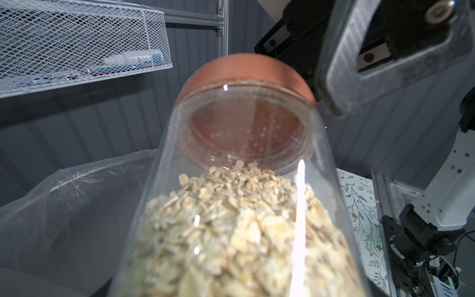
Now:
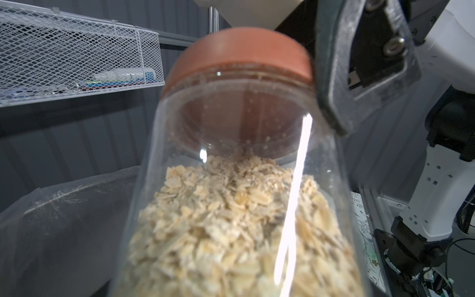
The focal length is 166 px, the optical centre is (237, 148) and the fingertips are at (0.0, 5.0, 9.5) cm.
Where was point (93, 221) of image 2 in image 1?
[109, 199]
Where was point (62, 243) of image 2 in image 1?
[84, 217]
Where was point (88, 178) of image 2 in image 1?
[102, 160]
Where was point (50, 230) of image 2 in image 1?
[73, 205]
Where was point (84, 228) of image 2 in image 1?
[101, 204]
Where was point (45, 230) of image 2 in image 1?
[69, 205]
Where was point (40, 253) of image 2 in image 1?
[67, 224]
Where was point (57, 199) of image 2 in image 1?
[77, 179]
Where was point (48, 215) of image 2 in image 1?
[70, 193]
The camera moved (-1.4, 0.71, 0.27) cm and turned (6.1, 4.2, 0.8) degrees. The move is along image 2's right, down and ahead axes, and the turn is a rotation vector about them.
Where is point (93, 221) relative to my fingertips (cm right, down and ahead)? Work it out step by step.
In image 1: (109, 199)
Lens distortion: small
Without the rotation = (109, 199) rotated by (-6.1, -4.2, -0.8) degrees = (83, 225)
Shift in x = 83 - 93 = -10 px
Pixels from centre = 83 - 237 = -154 px
Depth = (focal length * move right - pixels from centre * move ahead) / shift = (166 * (-1.4) - (-154) * 0.27) / (-10) = (-232.4 - (-41.58)) / (-10) = -190.82 / (-10) = 19.1 cm
Right of the camera ≈ -16.6 cm
Down from the camera ≈ 7.9 cm
From the fingertips = (right, down, depth) - fingertips = (-16.6, 7.9, 19.1) - (0.0, 5.0, 9.5) = (-16.6, 2.9, 9.6) cm
Between the fingers? no
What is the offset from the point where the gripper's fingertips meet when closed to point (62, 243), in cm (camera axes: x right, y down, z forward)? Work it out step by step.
In image 1: (84, 217)
Lens distortion: small, but non-square pixels can throw off triangulation
Depth by eye ≈ 18.6 cm
Right of the camera ≈ -19.6 cm
Down from the camera ≈ 10.1 cm
From the fingertips = (right, down, depth) - fingertips = (-19.6, 10.1, 18.6) - (0.0, 5.0, 9.5) = (-19.6, 5.1, 9.1) cm
Between the fingers? no
